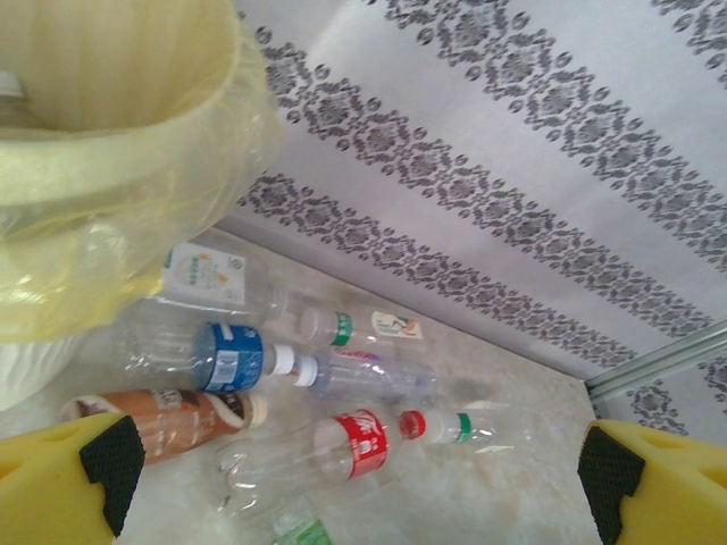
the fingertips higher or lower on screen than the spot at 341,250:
lower
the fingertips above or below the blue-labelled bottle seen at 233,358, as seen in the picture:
below
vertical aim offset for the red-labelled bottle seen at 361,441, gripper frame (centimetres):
down by 26
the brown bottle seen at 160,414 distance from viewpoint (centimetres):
34
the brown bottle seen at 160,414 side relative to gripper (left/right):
left
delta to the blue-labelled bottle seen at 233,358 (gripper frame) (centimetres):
left by 11, down by 17, forward by 25
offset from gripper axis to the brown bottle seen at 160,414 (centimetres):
left by 15, down by 17
